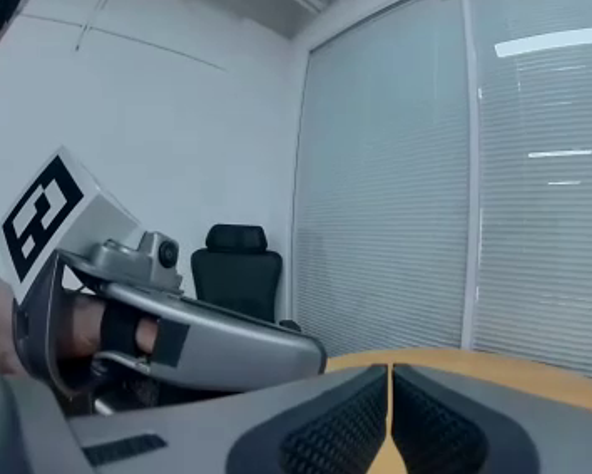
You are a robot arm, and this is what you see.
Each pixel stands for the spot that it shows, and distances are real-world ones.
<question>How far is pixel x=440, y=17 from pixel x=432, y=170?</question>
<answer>74.3 cm or so.</answer>
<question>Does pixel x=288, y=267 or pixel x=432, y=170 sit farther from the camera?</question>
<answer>It's pixel x=288, y=267.</answer>
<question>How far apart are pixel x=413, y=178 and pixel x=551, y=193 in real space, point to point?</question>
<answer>Best guess: 51.5 cm.</answer>
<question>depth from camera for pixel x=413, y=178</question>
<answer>About 90.9 cm.</answer>
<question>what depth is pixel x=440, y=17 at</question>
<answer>That's 78.8 cm.</answer>
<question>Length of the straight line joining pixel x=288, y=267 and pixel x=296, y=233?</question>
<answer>That's roughly 21.5 cm.</answer>
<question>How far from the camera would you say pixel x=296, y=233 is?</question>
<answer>The depth is 155.5 cm.</answer>
